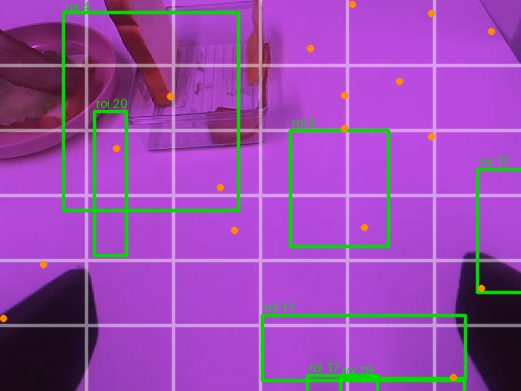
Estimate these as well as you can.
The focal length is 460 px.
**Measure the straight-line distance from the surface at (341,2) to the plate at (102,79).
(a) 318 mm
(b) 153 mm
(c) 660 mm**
(a)

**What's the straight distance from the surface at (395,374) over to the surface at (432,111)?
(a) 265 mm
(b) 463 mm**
(a)

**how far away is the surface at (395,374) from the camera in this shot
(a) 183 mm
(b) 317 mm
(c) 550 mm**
(b)

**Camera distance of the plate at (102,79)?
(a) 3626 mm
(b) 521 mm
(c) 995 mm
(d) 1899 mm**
(b)

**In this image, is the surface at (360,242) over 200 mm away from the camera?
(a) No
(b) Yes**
(b)

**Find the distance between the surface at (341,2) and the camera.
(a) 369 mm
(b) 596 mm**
(b)

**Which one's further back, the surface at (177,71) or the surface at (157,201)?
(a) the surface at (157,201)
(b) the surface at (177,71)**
(b)

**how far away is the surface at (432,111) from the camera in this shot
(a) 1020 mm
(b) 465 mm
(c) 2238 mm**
(b)

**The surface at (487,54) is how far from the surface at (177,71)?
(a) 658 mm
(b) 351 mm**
(b)

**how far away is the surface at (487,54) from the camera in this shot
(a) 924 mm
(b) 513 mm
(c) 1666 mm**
(b)

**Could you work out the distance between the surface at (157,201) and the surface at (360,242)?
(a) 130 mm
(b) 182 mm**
(b)

